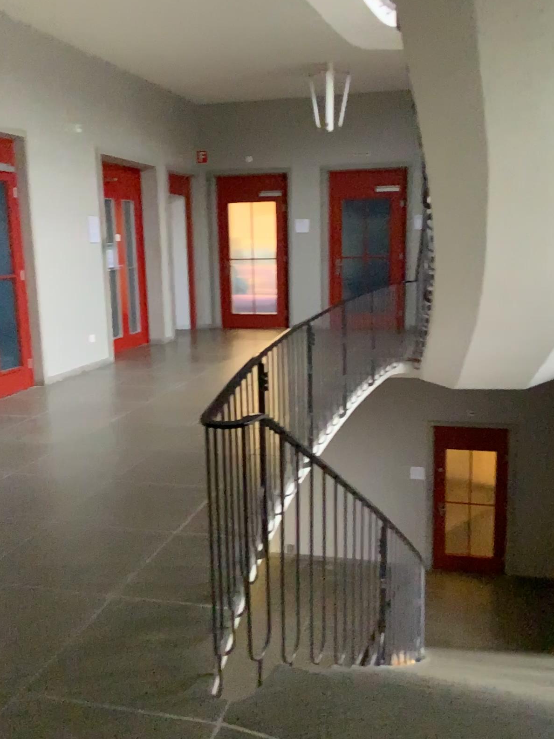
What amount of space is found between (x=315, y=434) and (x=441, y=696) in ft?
8.58

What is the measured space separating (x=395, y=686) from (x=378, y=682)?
0.06 meters

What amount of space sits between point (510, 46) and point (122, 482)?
10.1 feet

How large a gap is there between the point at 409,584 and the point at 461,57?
3101mm

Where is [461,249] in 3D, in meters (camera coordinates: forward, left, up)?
(4.76, -1.19, 0.78)

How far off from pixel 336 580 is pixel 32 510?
1.74 m

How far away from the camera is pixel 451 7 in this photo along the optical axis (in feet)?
10.7

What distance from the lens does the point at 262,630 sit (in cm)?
284

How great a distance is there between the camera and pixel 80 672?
251cm

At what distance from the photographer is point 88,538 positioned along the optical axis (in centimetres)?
358

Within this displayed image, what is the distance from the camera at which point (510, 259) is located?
4824 mm

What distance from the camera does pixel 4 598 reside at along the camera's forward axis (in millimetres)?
3018

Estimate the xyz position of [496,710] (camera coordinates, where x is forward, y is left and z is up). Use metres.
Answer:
(2.32, -0.69, -1.07)

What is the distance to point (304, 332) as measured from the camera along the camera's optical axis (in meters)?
4.71

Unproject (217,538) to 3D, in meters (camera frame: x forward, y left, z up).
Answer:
(2.45, 0.20, -0.56)

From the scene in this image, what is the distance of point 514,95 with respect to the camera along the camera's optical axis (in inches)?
143

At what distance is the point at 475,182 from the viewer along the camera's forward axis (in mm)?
4323
